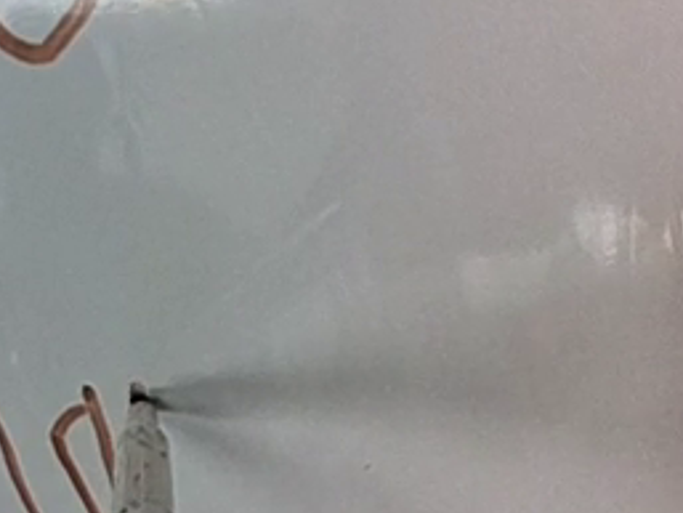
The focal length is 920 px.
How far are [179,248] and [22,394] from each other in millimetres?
46

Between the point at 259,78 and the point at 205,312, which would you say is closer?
the point at 259,78

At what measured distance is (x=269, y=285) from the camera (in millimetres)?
128

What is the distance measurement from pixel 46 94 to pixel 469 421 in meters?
0.08

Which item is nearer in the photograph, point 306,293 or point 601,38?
point 601,38

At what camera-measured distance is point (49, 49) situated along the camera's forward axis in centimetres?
11.5

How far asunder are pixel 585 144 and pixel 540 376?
0.04 m

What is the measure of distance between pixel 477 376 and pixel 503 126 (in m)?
0.04

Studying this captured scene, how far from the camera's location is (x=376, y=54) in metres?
0.11

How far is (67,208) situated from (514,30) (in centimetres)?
6.7

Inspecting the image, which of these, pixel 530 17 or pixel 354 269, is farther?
pixel 354 269

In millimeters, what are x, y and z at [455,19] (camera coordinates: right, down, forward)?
(14, -27, 105)

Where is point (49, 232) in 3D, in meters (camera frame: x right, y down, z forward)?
(-0.043, -0.004, 0.131)

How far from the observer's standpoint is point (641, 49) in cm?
10.2

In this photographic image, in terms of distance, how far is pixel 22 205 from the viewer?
5.09 inches

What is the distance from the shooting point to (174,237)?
12.7cm

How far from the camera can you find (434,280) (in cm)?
12.3

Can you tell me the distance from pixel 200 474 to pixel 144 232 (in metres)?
0.05

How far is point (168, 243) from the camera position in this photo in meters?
0.13

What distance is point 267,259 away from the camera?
126mm

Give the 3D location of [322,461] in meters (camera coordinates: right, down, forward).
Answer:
(-0.002, 0.032, 0.144)
